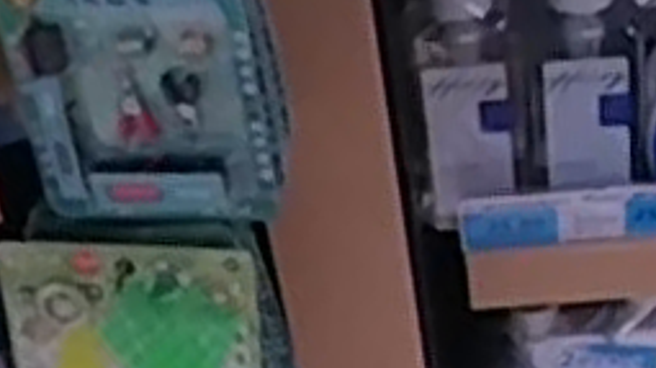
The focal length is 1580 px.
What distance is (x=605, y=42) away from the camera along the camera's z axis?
887mm

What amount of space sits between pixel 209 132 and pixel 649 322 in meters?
0.422

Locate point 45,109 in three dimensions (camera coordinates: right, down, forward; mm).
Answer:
(-122, -32, 704)

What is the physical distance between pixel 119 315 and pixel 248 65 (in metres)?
0.173

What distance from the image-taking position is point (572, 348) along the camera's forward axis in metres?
1.038

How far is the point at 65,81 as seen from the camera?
701 millimetres

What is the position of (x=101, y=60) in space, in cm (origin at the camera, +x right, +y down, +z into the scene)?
(-9.6, -5.2, 69.1)

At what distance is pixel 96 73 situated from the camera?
0.697 metres

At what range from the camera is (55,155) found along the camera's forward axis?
0.714 metres

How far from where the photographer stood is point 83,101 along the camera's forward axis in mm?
707

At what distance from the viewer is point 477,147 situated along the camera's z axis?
3.039 ft

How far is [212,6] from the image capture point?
2.180ft

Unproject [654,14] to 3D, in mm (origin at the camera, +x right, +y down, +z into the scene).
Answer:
(204, -106, 983)

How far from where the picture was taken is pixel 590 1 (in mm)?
877

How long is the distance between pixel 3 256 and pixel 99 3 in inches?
6.79

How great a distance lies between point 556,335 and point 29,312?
38.1 cm

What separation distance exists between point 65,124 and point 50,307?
130 mm
